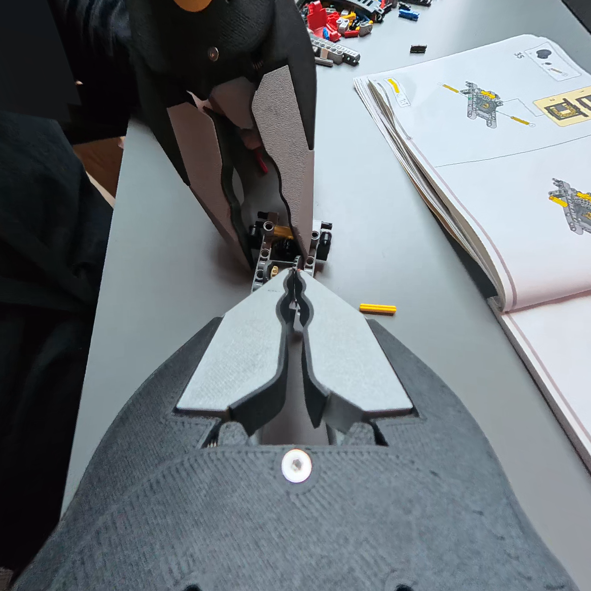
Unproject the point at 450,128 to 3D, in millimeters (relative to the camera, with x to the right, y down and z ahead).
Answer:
(134, -145, 215)

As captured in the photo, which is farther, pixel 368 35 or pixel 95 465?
pixel 368 35

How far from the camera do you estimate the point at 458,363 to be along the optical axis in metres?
0.152

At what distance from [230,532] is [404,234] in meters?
0.194

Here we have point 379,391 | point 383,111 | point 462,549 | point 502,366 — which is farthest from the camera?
point 383,111

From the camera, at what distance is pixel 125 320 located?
0.181 m

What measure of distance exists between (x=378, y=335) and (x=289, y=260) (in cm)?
10.2

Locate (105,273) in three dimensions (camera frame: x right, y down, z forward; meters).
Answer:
(-0.151, -0.018, 0.197)

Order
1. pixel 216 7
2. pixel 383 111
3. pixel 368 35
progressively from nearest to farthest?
pixel 216 7 < pixel 383 111 < pixel 368 35

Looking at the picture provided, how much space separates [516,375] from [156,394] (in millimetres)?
187

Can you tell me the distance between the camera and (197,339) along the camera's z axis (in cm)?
8.6

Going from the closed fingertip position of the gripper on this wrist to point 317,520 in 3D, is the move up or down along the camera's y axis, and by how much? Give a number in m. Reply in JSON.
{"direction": "down", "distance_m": 0.053}

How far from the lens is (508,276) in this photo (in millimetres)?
150

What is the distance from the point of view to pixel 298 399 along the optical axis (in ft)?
0.498

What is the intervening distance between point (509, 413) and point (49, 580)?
189 mm

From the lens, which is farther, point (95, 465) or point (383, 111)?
point (383, 111)

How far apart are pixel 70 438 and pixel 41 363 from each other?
0.057 metres

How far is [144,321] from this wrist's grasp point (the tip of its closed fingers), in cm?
11.7

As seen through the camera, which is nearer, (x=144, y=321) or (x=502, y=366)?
(x=502, y=366)

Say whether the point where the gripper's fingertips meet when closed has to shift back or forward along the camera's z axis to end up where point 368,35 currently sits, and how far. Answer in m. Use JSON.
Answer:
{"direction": "forward", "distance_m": 0.134}

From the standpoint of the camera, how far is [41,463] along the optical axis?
0.512 ft

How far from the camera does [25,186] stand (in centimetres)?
15.0

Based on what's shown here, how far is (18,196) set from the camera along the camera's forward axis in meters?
0.145

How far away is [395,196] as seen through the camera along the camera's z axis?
20.1cm

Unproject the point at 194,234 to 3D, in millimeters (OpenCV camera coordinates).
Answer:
(-83, -51, 205)

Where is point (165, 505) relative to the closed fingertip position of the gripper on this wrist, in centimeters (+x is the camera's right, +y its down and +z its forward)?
(-2.3, 5.1, -10.9)

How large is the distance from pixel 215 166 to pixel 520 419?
226mm
